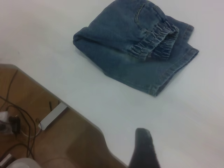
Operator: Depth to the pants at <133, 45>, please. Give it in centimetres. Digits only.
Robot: 53.0
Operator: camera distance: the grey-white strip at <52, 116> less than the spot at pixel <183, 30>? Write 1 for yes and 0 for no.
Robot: 0
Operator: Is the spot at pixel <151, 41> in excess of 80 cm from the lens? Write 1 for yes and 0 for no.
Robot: 0
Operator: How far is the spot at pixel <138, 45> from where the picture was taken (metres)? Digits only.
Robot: 0.528
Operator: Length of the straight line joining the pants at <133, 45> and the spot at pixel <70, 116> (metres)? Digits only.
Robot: 0.975
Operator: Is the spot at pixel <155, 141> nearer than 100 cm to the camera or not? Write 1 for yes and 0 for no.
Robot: 1
